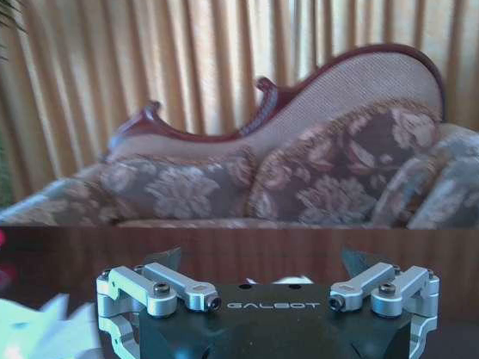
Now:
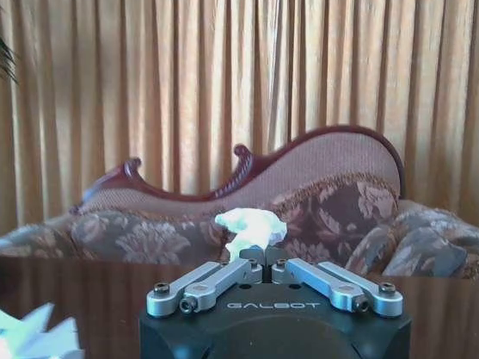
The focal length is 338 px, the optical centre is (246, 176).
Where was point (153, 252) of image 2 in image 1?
[183, 197]
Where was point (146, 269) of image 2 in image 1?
[167, 236]
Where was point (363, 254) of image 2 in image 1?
[399, 189]
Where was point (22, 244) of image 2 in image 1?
[58, 198]
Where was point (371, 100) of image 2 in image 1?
[408, 10]
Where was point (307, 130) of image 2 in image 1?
[335, 53]
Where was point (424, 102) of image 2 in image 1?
[473, 6]
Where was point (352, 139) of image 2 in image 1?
[385, 60]
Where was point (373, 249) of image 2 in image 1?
[411, 183]
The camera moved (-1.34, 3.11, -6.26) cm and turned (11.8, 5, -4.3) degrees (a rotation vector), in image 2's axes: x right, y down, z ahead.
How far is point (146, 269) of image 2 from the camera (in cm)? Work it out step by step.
In image 1: (167, 236)
Lens distortion: small
Without the rotation = (167, 236) rotated by (-11.8, -5, 4.3) degrees = (122, 306)
Parallax in y = 306 - 269 = 37 px
Pixels from centre = 306 - 176 = 130 px
Depth = (focal length × move down - pixels from centre × move ahead) / parallax = (338 × 3.11 - 130 × (-6.26)) / 37 = (1051.18 - (-813.8)) / 37 = 1864.98 / 37 = 50.4 cm
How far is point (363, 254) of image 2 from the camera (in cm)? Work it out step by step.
In image 1: (399, 189)
Lens distortion: small
Without the rotation = (399, 189) rotated by (-11.8, -5, 4.3) degrees = (365, 269)
Parallax in y = 269 - 254 = 15 px
Pixels from centre = 269 - 176 = 93 px
Depth = (focal length × move down - pixels from centre × move ahead) / parallax = (338 × 3.11 - 93 × (-6.26)) / 15 = (1051.18 - (-582.18)) / 15 = 1633.36 / 15 = 108.9 cm
